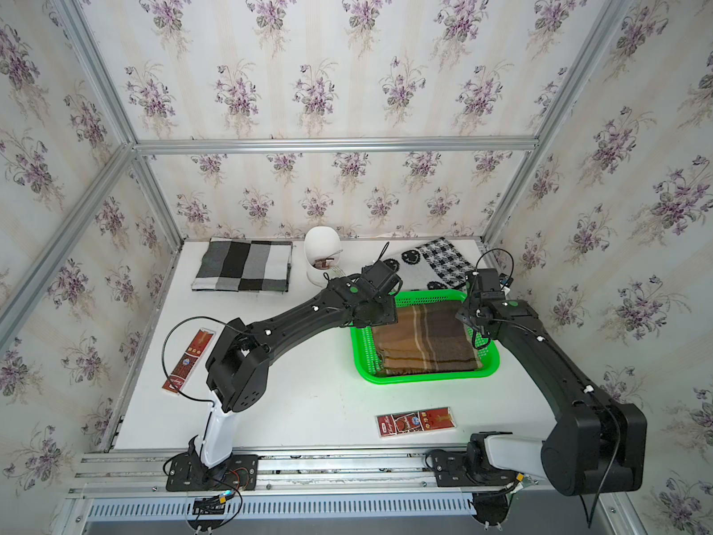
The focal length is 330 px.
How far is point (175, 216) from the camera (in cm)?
118.4
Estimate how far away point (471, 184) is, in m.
1.108
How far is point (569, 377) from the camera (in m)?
0.463
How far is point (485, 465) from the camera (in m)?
0.644
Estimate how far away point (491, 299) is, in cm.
65.4
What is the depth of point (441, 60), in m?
0.834
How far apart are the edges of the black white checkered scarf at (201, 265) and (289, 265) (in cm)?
31.0
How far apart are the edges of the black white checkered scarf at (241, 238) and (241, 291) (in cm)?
22.2
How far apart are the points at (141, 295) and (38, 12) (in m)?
0.708
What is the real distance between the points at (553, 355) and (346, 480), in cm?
51.7
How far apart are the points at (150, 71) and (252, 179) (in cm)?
38.2
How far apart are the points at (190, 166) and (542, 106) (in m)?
1.056
